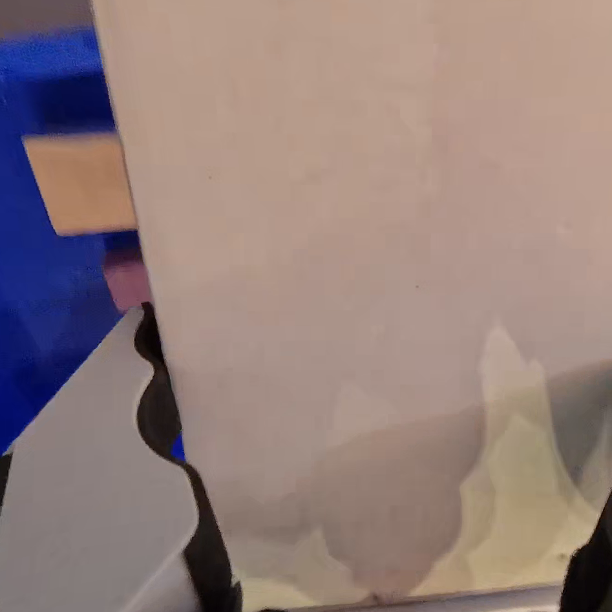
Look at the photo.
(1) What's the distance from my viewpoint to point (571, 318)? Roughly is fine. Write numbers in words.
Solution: ten centimetres
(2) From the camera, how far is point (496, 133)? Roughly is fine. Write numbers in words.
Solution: nine centimetres
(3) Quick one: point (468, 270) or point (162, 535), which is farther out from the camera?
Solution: point (468, 270)
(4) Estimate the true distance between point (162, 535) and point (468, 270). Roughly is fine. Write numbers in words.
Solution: seven centimetres
